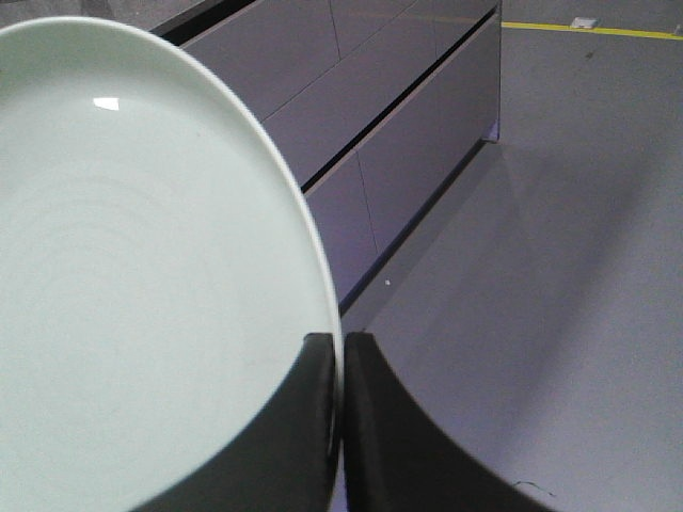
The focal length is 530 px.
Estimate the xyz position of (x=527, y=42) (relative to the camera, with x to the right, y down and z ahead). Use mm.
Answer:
(893, -940, 2517)

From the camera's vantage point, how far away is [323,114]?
110.1 centimetres

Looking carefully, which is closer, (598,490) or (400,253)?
(598,490)

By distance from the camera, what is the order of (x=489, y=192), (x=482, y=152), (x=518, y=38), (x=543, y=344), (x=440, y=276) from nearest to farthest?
1. (x=543, y=344)
2. (x=440, y=276)
3. (x=489, y=192)
4. (x=482, y=152)
5. (x=518, y=38)

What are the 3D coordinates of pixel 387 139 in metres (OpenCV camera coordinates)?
(0.122, -0.255, 1.333)

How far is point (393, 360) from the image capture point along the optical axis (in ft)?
4.476

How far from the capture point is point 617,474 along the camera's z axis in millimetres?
1071

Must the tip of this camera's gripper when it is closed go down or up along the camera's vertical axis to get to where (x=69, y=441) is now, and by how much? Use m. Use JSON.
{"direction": "down", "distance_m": 0.033}

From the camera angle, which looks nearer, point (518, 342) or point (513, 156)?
point (518, 342)

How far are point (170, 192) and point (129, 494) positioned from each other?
0.091m

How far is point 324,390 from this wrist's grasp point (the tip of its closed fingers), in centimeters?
3.2

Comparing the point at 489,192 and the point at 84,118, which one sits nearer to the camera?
the point at 84,118

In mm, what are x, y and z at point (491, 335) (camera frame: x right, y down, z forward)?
(392, 249, 1363)

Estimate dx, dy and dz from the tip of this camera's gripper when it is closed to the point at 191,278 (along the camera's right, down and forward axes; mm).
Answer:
(-46, -18, 44)

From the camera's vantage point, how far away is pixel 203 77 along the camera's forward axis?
5.74 inches

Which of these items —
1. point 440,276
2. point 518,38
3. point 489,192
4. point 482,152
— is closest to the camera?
point 440,276

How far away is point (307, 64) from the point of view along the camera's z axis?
1017 mm

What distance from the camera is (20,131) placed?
172 millimetres

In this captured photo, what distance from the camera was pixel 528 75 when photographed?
7.476 ft

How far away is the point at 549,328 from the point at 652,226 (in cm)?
48.4

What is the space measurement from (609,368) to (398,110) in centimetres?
79.8

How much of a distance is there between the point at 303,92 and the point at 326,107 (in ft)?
0.271

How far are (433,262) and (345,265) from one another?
350 mm

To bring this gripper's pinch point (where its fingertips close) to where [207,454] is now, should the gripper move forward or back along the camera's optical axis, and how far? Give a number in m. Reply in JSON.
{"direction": "forward", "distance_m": 0.034}

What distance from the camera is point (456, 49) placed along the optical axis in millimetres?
1501

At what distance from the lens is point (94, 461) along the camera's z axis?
0.162 m

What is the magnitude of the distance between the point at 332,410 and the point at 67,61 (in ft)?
0.446
